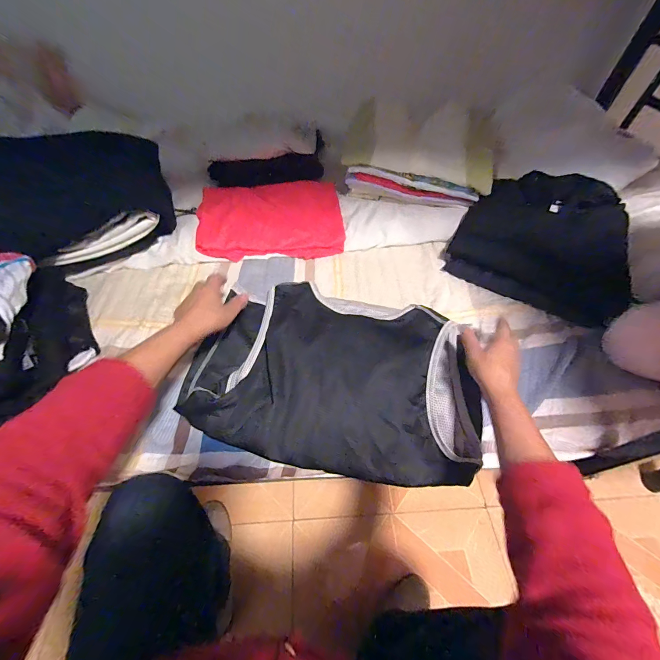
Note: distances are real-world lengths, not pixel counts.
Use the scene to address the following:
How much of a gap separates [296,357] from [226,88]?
711 mm

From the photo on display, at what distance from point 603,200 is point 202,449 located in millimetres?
891

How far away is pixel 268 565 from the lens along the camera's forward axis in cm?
73.2

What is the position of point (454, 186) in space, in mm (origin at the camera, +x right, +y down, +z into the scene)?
(271, -313, 675)

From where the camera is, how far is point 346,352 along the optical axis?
1.635 feet

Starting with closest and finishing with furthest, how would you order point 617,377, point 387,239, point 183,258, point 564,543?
point 564,543
point 617,377
point 183,258
point 387,239

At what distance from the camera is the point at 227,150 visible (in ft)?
2.63

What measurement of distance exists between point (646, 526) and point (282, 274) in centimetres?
105.3

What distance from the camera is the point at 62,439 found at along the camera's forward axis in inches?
10.77

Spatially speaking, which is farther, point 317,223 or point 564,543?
point 317,223

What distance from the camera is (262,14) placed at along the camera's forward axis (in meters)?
0.70

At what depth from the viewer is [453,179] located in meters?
0.67

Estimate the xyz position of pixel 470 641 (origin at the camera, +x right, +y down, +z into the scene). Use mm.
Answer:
(190, 422, 420)

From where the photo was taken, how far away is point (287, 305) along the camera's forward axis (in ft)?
1.83

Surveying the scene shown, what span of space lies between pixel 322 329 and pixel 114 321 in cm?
35.6

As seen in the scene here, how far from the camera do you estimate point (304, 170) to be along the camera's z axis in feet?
2.53

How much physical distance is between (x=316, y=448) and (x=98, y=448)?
0.837 feet

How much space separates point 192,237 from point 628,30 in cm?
127.3

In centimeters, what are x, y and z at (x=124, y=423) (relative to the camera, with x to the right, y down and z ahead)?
(-20.8, 9.4, 31.4)

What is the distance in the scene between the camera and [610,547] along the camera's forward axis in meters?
0.28

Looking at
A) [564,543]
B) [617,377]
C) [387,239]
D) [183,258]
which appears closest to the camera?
[564,543]

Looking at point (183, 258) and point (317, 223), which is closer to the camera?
point (183, 258)

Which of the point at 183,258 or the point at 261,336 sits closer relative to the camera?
the point at 261,336
